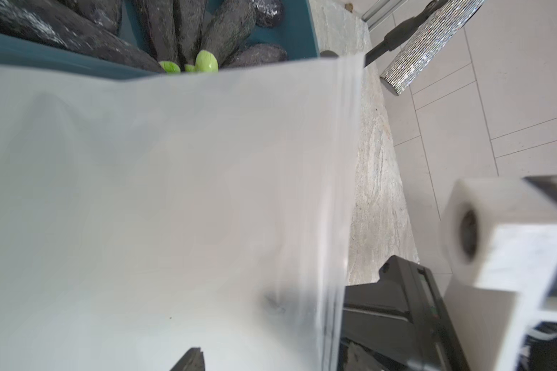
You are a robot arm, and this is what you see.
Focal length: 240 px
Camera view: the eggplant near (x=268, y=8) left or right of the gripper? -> left
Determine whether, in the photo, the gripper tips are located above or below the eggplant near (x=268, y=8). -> below
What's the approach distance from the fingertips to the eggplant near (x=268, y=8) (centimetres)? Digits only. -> 37.0
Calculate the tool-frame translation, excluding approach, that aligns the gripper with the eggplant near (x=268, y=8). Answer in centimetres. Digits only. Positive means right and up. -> (-1.1, 18.2)
